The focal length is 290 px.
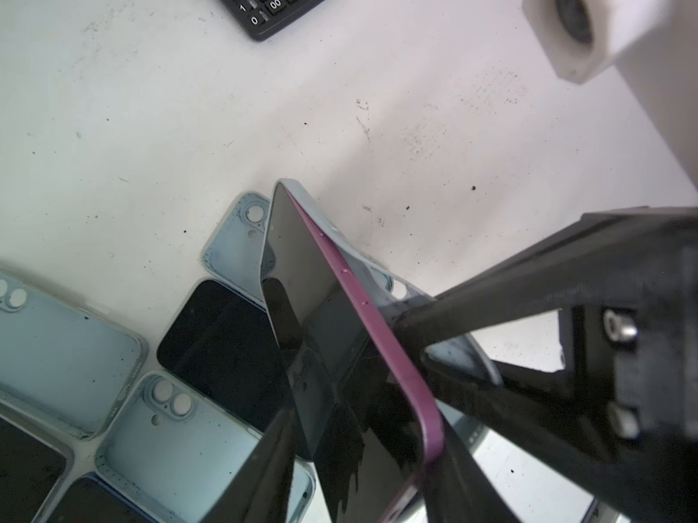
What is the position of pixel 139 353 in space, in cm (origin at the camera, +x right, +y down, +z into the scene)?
(-16.0, 6.6, 23.2)

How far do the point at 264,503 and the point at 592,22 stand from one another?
129mm

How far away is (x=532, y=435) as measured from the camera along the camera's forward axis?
0.078 metres

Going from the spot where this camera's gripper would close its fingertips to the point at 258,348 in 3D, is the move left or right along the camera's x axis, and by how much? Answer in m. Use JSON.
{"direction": "left", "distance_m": 0.073}

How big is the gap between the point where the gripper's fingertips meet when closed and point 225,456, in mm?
179

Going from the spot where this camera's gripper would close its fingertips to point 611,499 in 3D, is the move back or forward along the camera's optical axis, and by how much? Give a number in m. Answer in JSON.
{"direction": "back", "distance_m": 0.026}

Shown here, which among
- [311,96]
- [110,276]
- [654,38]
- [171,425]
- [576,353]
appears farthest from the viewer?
[311,96]

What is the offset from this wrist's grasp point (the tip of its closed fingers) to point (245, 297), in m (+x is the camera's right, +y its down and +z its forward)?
(-0.086, -0.023, 0.148)

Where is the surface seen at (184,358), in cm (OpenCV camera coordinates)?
(-12.5, 6.9, 23.1)

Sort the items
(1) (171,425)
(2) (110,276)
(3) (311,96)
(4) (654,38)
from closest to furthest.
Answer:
(4) (654,38) → (1) (171,425) → (2) (110,276) → (3) (311,96)

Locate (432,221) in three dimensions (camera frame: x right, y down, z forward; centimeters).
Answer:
(7.6, -3.4, 26.3)

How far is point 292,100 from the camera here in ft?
0.945

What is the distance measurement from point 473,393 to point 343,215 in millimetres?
197

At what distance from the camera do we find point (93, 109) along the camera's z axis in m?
0.286

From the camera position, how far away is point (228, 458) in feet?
0.727

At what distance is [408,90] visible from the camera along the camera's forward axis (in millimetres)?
292

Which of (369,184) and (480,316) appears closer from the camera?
(480,316)

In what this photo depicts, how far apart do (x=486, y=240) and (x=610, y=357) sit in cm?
20.4

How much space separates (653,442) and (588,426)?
0.017 m

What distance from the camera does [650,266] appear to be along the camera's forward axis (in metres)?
0.059

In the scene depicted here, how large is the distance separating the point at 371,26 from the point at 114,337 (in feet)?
1.195

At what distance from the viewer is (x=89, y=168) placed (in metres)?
0.273

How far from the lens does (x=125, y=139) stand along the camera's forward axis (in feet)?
0.916

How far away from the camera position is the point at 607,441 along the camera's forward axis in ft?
0.235

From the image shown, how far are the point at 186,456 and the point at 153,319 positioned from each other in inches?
3.98

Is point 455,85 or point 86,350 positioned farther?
point 455,85
